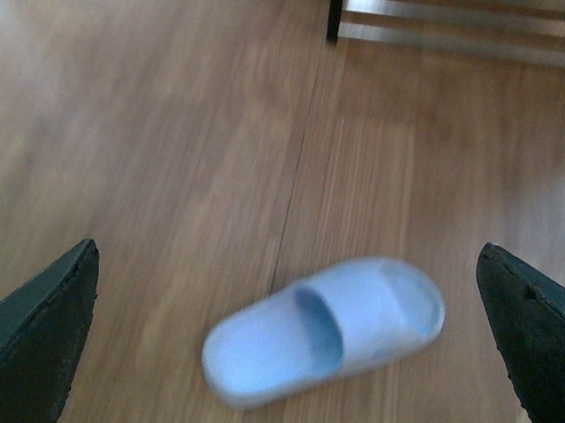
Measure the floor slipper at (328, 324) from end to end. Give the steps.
Physical size ≈ 24.6 cm
Opposite edges: (203, 366), (436, 289)
Size in the image = √((436 - 203)² + (366 - 289)²) = 245 px
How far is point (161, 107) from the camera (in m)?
0.613
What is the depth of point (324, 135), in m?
0.577
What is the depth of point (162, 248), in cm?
51.6
